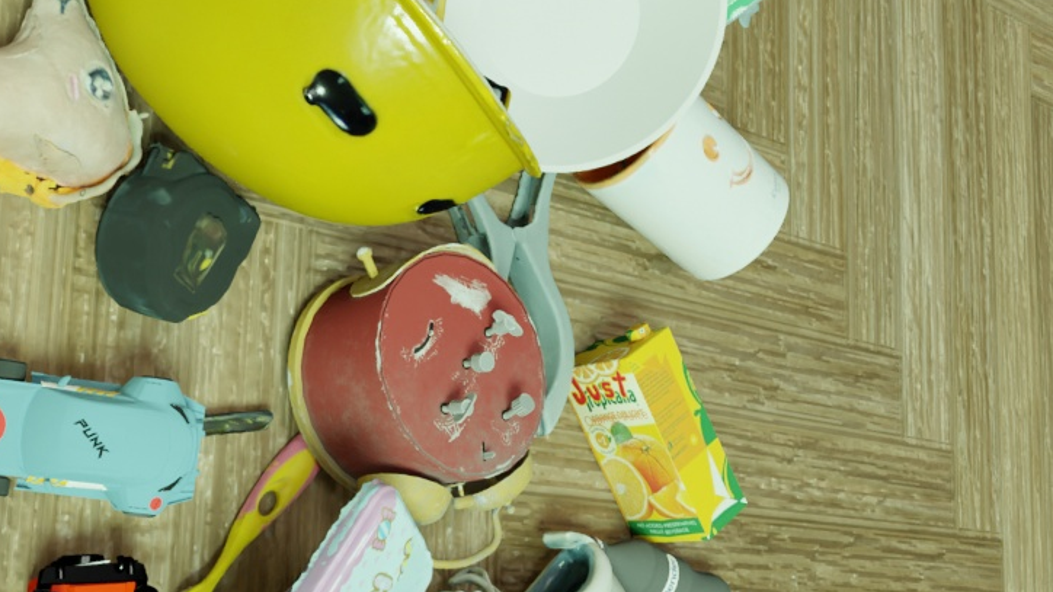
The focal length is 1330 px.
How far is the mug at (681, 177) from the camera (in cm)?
78.5
